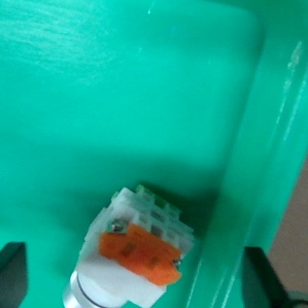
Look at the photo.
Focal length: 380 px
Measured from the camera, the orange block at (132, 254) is 15.2 centimeters away.
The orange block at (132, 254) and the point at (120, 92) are 6.5 centimeters apart.
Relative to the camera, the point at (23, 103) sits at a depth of 16.0 centimeters.
